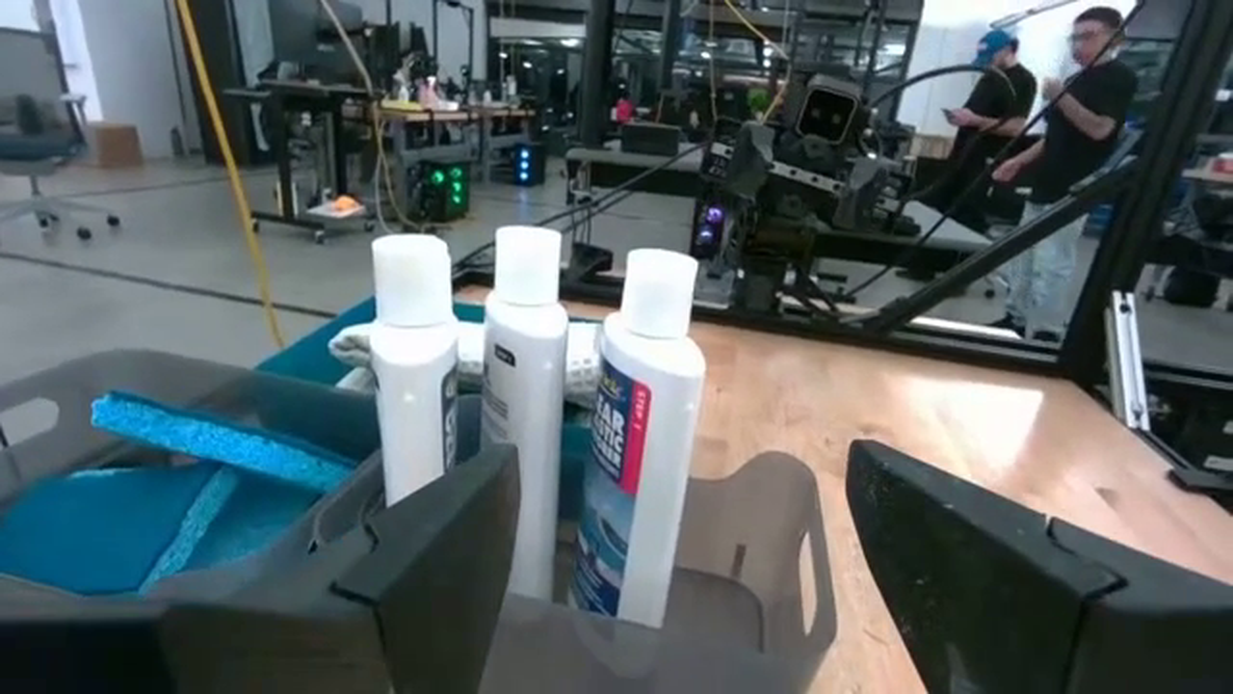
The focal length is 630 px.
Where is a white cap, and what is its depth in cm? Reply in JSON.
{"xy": [413, 280], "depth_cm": 21.6}
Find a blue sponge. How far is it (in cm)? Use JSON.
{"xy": [259, 452], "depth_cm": 27.2}
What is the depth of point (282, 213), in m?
4.182
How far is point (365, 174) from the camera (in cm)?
464.1
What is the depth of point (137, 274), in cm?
311.5
